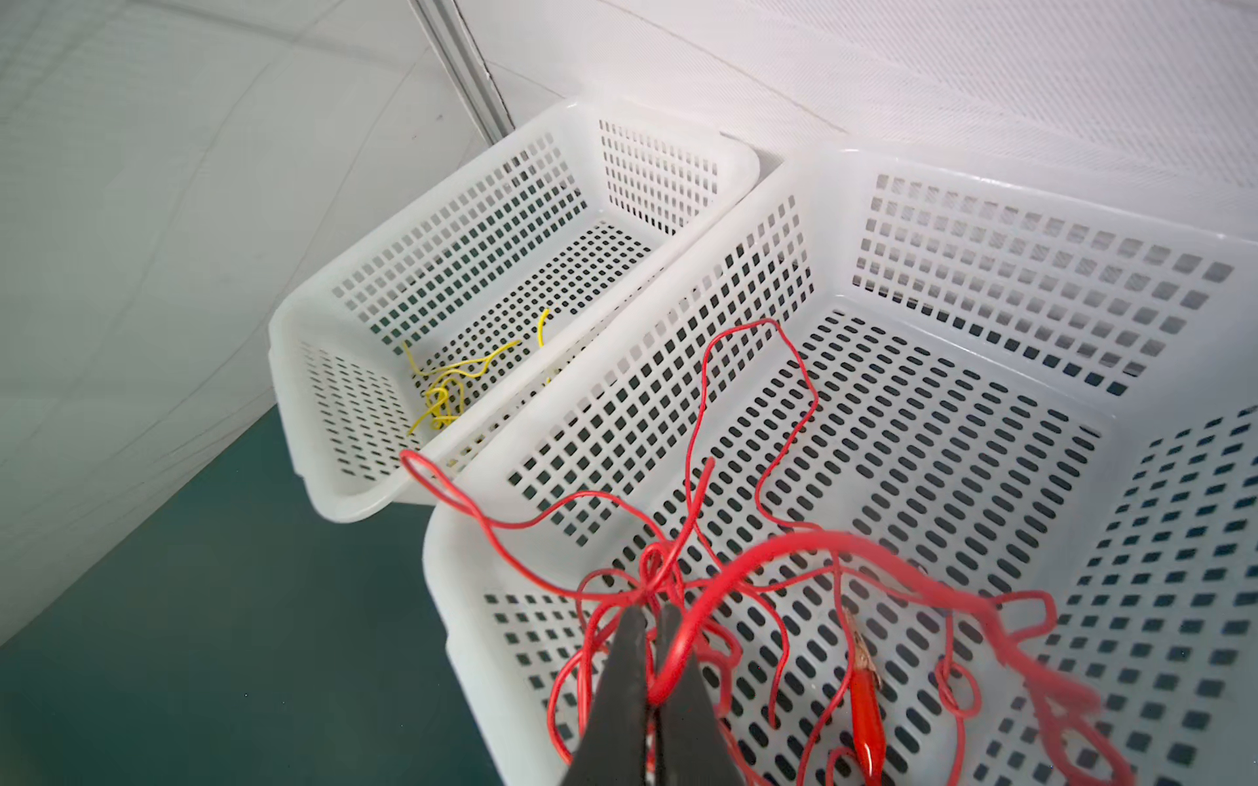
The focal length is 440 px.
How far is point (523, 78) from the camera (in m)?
0.486
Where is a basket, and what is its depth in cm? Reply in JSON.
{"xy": [552, 227], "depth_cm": 48.1}
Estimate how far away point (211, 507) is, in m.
0.419
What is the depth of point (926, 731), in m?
0.205
